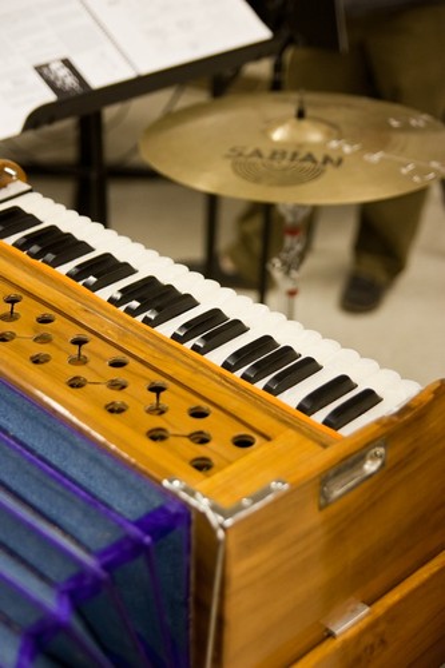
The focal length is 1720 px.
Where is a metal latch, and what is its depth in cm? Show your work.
Location: (352, 473)
Edge pixels: (320, 498), (385, 446)
Size in pixels = √((385 - 320)² + (498 - 446)²) = 83 px
Actual size ≈ 6.1 cm
Distance = focal length · actual size / size in pixels = 1720 · 6.1 / 83 = 126.4 cm
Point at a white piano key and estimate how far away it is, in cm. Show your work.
Location: (386, 404)
Edge pixels: (341, 433), (414, 381)
Size in pixels = √((414 - 341)² + (433 - 381)²) = 90 px
Actual size ≈ 7.1 cm
Distance = focal length · actual size / size in pixels = 1720 · 7.1 / 90 = 135.7 cm
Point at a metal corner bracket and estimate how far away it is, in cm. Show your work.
Location: (218, 508)
Edge pixels: (163, 485), (285, 490)
Size in pixels = √((285 - 163)² + (490 - 485)²) = 122 px
Actual size ≈ 8.4 cm
Distance = focal length · actual size / size in pixels = 1720 · 8.4 / 122 = 118.4 cm
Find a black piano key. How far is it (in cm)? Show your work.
Location: (326, 394)
Edge pixels: (297, 409), (350, 380)
Size in pixels = √((350 - 297)² + (409 - 380)²) = 60 px
Actual size ≈ 4.8 cm
Distance = focal length · actual size / size in pixels = 1720 · 4.8 / 60 = 137.6 cm
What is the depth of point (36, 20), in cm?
200.2
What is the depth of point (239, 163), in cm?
195.4
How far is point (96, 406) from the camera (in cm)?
130.6
